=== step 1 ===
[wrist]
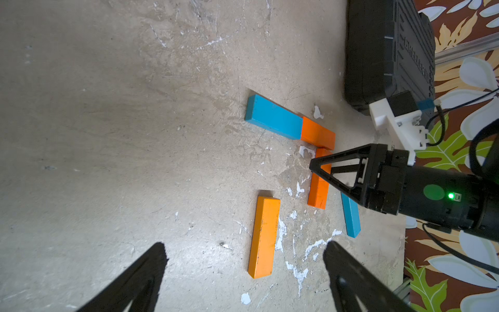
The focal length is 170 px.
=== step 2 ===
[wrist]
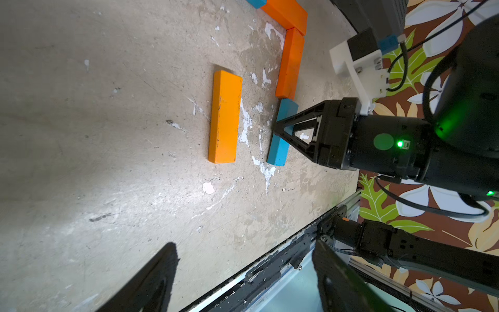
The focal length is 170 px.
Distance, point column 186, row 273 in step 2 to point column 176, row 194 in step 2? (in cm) 8.9 centimetres
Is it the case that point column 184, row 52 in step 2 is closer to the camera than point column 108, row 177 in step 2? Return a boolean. False
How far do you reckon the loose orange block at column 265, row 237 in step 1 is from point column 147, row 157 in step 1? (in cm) approx 15.4 centimetres
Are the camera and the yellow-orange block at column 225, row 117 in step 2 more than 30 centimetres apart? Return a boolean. False
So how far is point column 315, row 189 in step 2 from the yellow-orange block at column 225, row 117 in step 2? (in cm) Roughly 30.4 centimetres in a straight line.
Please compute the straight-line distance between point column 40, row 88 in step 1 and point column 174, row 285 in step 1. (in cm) approx 17.9 centimetres
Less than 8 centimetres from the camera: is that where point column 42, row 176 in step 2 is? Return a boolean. False
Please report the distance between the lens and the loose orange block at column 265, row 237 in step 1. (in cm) It's 21.2 centimetres away.
